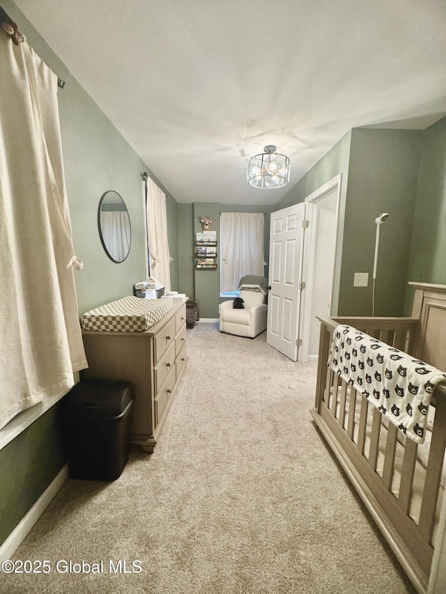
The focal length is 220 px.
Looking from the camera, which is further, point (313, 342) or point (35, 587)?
point (313, 342)

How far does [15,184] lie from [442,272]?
8.75 ft

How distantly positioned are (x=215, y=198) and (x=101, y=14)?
3144 millimetres

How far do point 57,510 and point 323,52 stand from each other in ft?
9.03

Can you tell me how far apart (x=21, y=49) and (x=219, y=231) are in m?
3.65

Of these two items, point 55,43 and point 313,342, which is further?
point 313,342

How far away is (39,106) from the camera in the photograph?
39.8 inches

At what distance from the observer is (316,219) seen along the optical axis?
275 cm

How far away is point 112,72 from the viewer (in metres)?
1.33

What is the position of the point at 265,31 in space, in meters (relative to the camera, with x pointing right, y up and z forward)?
(0.21, 1.29, 1.08)

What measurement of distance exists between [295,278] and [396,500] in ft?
7.28

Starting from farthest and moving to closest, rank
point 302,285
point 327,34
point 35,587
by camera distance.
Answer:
point 302,285, point 327,34, point 35,587

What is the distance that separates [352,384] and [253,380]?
4.18ft

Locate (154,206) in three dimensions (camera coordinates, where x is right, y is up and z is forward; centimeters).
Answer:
(-84, 111, 273)

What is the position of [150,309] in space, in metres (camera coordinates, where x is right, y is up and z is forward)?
(-0.50, -0.09, 1.54)

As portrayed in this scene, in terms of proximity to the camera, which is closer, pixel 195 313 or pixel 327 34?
pixel 327 34

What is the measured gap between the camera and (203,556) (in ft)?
3.13

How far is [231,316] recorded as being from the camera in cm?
386

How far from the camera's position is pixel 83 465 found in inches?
50.1

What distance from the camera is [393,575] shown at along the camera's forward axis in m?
0.90

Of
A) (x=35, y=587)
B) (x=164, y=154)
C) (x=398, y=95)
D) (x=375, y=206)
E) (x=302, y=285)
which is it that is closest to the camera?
(x=35, y=587)

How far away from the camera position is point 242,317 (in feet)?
12.3

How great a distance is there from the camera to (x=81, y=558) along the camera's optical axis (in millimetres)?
943
